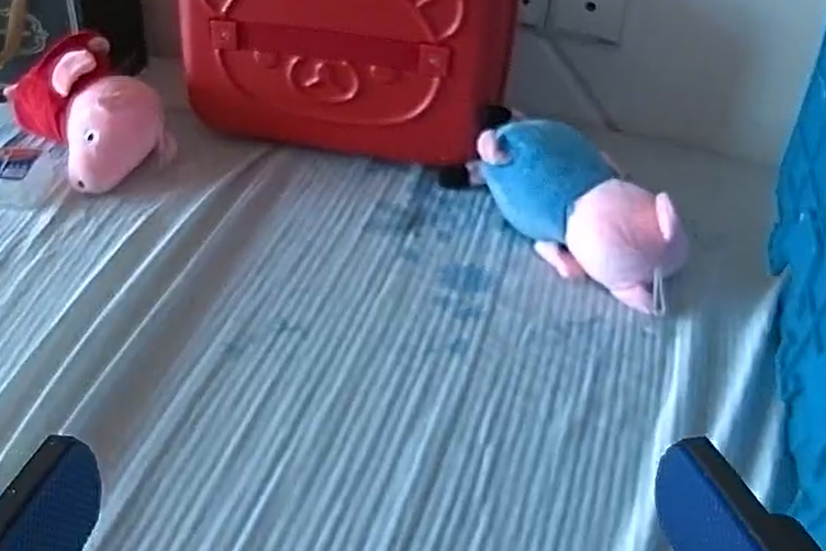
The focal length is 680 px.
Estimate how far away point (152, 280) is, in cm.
50.9
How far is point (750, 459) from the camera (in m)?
0.398
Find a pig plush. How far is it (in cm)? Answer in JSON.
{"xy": [554, 185], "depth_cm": 51.0}
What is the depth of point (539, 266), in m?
0.540
